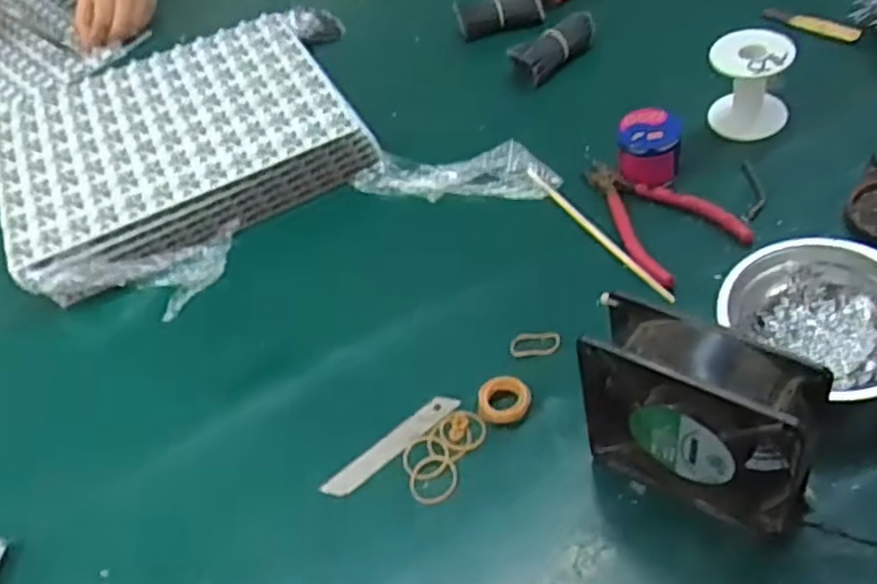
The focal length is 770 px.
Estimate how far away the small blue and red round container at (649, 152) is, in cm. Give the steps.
Opposite edges: (650, 107), (650, 186)
Physical span across the line of sight ≈ 6.5 cm
Span in pixels = 186 - 107 = 79 px
Depth = focal length · physical span / span in pixels = 770 · 6.5 / 79 = 63.4 cm
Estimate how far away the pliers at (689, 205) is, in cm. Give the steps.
Opposite edges: (587, 178), (754, 236)
Physical span across the line of sight ≈ 14.0 cm
Span in pixels = √((754 - 587)² + (236 - 178)²) = 177 px
Depth = focal length · physical span / span in pixels = 770 · 14.0 / 177 = 60.9 cm
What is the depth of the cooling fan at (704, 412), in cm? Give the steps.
Opposite edges: (578, 366), (813, 459)
Physical span across the line of sight ≈ 13.7 cm
Span in pixels = √((813 - 578)² + (459 - 366)²) = 253 px
Depth = focal length · physical span / span in pixels = 770 · 13.7 / 253 = 41.7 cm
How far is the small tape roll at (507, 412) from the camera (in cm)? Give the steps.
Opposite edges: (477, 400), (532, 400)
Physical span across the line of sight ≈ 3.6 cm
Span in pixels = 532 - 477 = 55 px
Depth = focal length · physical span / span in pixels = 770 · 3.6 / 55 = 50.4 cm
